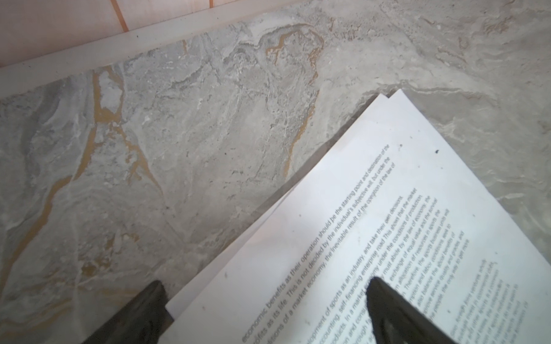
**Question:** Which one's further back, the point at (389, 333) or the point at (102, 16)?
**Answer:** The point at (102, 16)

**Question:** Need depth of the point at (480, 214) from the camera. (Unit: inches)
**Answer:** 6.5 inches

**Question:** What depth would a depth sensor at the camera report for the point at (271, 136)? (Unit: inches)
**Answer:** 5.2 inches

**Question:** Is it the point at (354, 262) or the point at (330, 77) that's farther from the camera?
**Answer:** The point at (330, 77)

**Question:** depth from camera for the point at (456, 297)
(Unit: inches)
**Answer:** 5.5 inches

